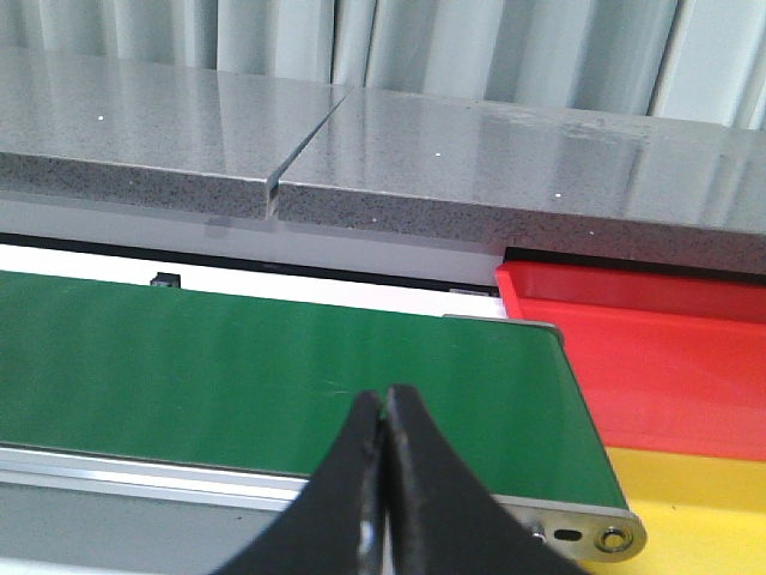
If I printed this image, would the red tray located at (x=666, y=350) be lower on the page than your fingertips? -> no
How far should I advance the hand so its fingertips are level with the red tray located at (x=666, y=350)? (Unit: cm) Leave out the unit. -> 34.2
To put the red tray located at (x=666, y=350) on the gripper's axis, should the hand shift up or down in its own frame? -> down
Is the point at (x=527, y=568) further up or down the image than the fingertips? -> down
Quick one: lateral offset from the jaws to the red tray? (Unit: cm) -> 24.0 to the right
